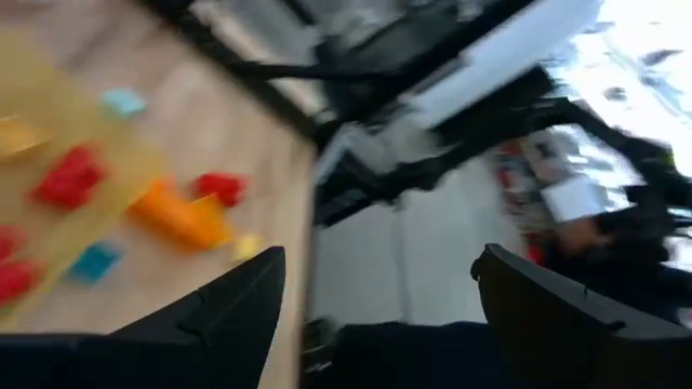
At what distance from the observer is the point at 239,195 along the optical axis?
0.500m

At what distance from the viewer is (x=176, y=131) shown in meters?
0.496

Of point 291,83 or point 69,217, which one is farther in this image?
point 291,83

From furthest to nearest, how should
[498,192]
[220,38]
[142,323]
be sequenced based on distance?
[498,192] > [220,38] > [142,323]

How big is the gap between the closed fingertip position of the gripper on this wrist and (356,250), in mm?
2145

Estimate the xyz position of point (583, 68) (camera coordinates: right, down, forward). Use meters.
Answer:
(2.274, -1.257, 3.363)

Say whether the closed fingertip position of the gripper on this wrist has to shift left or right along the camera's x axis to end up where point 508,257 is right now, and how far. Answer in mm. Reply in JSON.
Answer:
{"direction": "right", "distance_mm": 32}

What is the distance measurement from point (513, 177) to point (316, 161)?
15.577 feet

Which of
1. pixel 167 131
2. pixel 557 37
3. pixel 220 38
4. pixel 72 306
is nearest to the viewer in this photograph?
pixel 72 306

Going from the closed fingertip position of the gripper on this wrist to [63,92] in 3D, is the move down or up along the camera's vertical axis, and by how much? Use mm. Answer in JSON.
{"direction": "up", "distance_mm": 132}

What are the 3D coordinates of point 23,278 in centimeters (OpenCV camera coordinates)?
(-25.8, 6.4, 27.5)

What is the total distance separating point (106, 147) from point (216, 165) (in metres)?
0.162

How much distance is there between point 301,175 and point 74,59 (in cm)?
38.0

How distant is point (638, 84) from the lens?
3.199m

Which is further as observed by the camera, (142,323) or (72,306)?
(72,306)

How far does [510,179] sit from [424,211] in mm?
2105

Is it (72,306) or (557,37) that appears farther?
(557,37)

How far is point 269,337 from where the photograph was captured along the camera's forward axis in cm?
9.2

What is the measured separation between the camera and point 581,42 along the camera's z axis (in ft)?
10.957

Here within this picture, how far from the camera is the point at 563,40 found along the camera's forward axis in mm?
3365

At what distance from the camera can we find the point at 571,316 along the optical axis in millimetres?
65

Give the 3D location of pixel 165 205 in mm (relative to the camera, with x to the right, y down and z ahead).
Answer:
(-208, 9, 396)

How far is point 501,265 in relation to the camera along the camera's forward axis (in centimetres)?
9.0

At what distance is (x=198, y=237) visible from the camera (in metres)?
0.415

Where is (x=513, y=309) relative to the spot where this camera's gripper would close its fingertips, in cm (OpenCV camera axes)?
(3.0, 0.8, -2.5)

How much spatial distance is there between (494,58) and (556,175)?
66.66 inches

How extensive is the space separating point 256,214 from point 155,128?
18.4 centimetres
